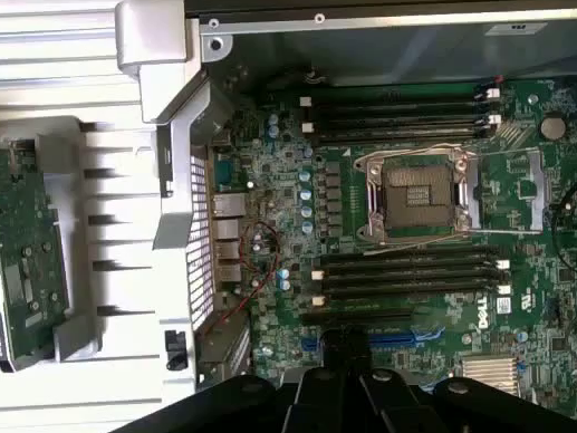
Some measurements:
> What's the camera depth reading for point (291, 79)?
About 329 millimetres
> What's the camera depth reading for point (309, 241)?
About 361 millimetres
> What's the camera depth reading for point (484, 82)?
About 342 millimetres
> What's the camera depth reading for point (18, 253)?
About 317 millimetres
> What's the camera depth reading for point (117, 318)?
About 386 millimetres
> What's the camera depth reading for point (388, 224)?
About 356 millimetres
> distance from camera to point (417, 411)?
About 87 millimetres
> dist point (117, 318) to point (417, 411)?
About 349 millimetres
